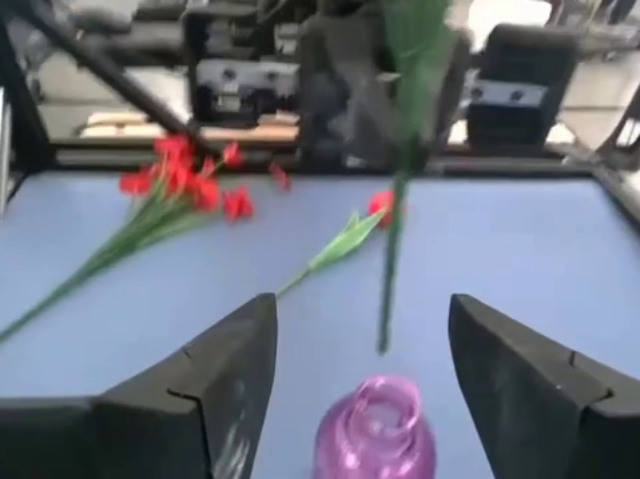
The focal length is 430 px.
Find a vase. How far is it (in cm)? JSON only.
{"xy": [369, 432], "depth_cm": 18.9}
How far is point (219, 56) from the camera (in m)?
0.202
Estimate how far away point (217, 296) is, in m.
0.396
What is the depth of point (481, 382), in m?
0.087
